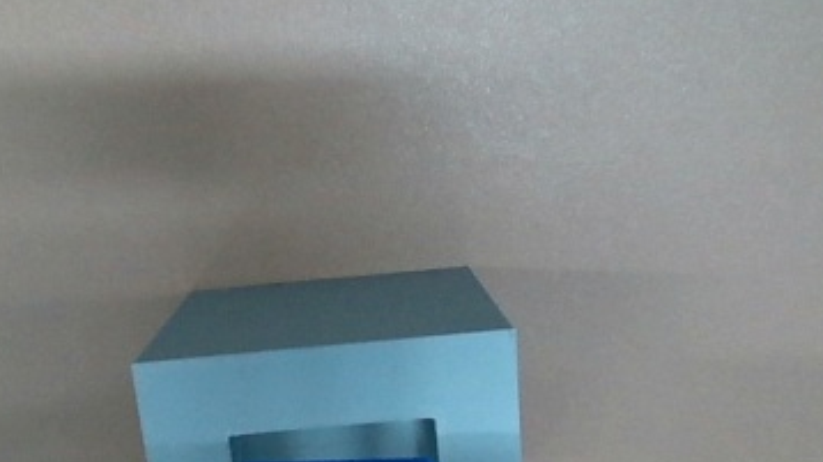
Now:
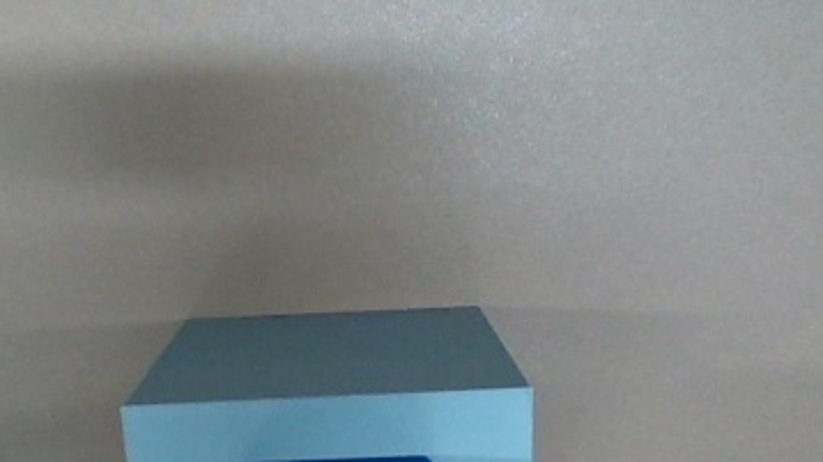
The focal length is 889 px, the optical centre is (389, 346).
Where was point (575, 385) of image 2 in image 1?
[565, 349]
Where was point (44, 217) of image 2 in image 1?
[57, 190]
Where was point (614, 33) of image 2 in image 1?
[599, 11]
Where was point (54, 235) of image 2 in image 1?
[66, 207]
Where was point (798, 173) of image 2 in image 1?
[776, 145]
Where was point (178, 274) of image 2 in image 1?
[185, 244]
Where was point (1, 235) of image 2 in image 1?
[15, 207]
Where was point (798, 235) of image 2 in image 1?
[776, 204]
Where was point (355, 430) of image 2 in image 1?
[355, 381]
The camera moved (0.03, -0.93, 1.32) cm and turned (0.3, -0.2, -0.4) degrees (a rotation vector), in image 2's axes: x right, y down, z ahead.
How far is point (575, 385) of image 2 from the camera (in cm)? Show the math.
In image 1: (565, 349)
Lens distortion: small
Corrected for the turn = (565, 349) rotated by (-0.3, 0.2, 0.4) degrees = (568, 355)
Disparity in y = 355 - 385 = -30 px
Pixels from centre = 355 - 346 = 9 px
Depth = (focal length * move down - pixels from centre * move ahead) / disparity = (889 * (-0.93) - 9 * 1.32) / (-30) = (-826.77 - 11.88) / (-30) = -838.65 / (-30) = 28.0 cm
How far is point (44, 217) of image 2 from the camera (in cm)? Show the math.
In image 1: (57, 190)
Lens distortion: small
Corrected for the turn = (57, 190) rotated by (-0.3, 0.2, 0.4) degrees = (62, 193)
Disparity in y = 193 - 217 = -24 px
Pixels from centre = 193 - 346 = -153 px
Depth = (focal length * move down - pixels from centre * move ahead) / disparity = (889 * (-0.93) - (-153) * 1.32) / (-24) = (-826.77 - (-201.96)) / (-24) = -624.81 / (-24) = 26.0 cm
